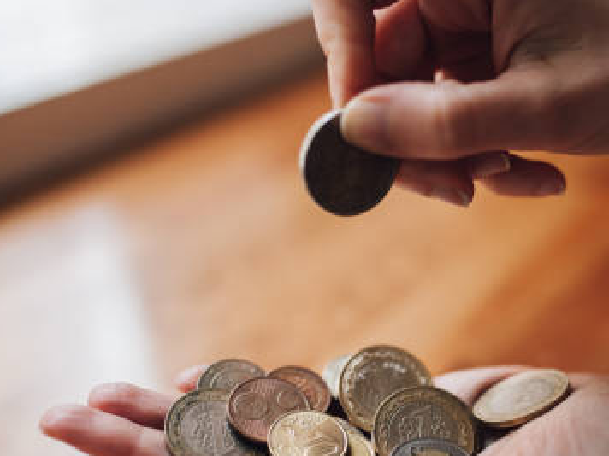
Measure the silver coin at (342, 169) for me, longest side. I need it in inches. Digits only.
0.9

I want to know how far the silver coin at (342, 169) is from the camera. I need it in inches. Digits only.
10.0

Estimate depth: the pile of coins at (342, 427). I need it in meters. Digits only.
0.261

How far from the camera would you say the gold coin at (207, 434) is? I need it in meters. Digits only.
0.248

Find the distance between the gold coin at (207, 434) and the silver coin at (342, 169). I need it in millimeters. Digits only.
70

